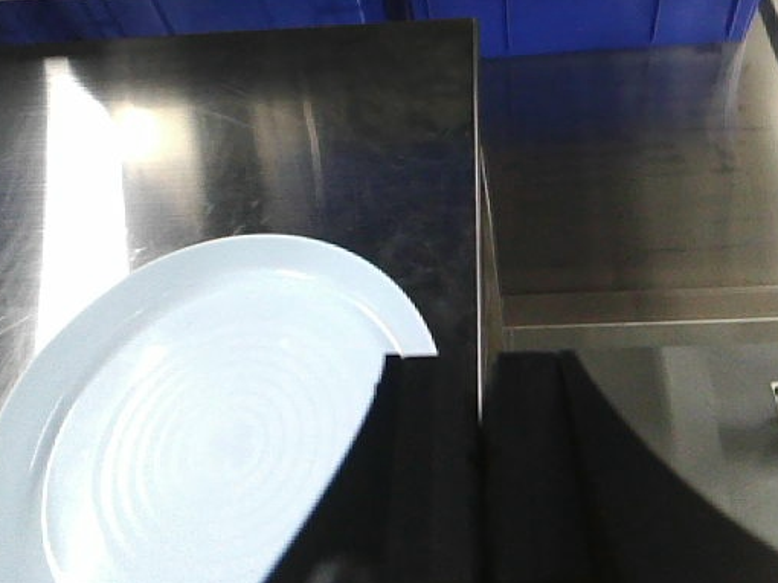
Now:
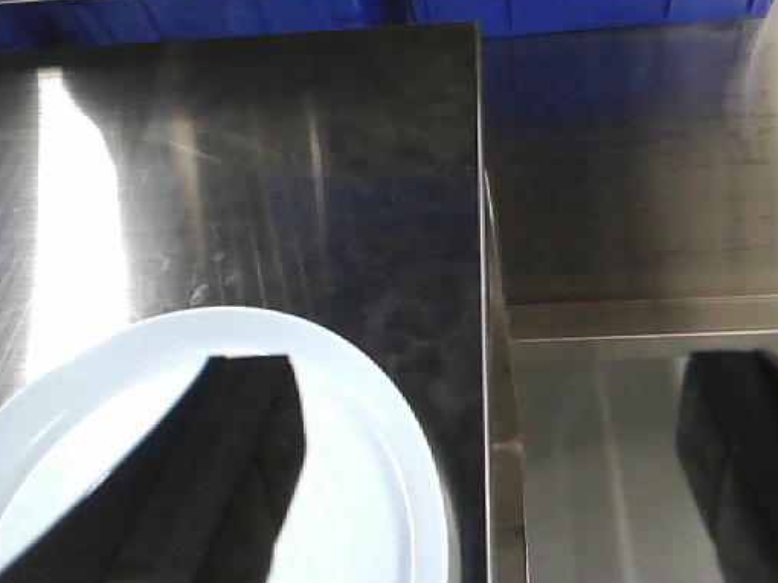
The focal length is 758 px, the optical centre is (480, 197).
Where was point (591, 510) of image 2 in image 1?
hidden
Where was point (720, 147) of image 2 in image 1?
[701, 156]
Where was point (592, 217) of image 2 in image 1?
[582, 219]
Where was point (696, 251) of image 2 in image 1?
[678, 249]
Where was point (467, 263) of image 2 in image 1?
[464, 207]
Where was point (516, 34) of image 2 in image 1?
[512, 55]
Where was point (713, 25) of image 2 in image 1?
[694, 47]
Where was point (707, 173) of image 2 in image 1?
[688, 179]
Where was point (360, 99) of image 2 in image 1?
[374, 80]
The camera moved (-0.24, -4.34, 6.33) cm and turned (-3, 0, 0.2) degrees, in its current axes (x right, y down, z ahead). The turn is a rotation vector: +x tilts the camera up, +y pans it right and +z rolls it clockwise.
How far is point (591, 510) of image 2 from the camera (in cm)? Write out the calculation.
In image 1: hidden, so can't triangulate
Depth: about 100.4 cm
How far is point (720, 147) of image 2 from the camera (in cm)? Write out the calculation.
In image 1: (701, 156)
Lens distortion: small
With the camera's turn undone = (701, 156) rotated by (3, 0, -0.2) degrees = (702, 115)
Parallax in y = 115 - 147 = -32 px
Pixels from centre = 115 - 197 = -82 px
Depth = (focal length * move down - pixels from centre * move ahead) / parallax = (758 * (-4.34) - (-82) * 6.33) / (-32) = (-3289.72 - (-519.06)) / (-32) = -2770.66 / (-32) = 86.6 cm
